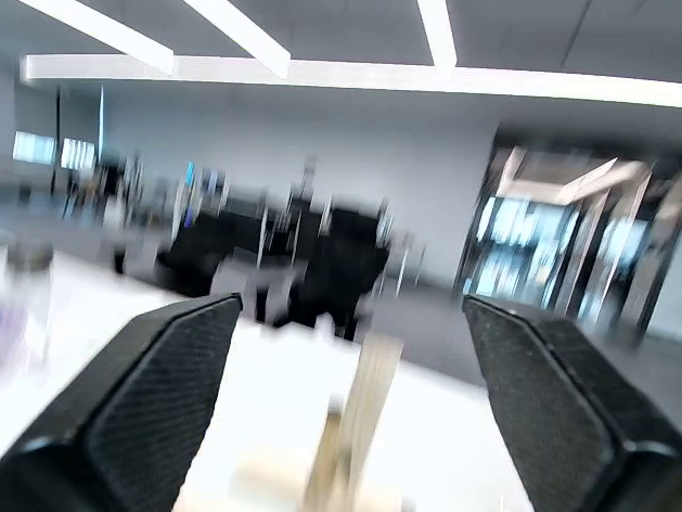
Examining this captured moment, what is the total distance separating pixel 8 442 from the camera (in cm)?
41.6

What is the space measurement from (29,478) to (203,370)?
3.6 centimetres

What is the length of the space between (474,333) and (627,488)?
50mm

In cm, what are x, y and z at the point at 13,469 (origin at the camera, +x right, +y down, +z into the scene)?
(-4.1, 2.7, 3.9)

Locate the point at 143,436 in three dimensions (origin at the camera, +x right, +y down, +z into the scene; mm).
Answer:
(-33, 31, 54)

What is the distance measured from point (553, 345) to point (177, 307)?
79 mm

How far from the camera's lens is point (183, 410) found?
66 mm

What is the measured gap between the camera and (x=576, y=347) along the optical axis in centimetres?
5.9

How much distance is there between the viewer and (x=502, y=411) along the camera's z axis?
0.236 ft

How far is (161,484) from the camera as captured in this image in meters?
0.058

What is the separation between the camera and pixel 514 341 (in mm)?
69

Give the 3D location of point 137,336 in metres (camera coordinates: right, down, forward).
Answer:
(-0.039, 0.016, 0.063)

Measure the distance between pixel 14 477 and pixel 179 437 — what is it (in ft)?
0.090

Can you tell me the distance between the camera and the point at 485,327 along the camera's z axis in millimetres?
83

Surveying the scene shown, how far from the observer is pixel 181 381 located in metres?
0.066

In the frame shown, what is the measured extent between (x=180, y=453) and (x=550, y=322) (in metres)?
0.080

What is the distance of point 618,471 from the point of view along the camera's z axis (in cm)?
4.2
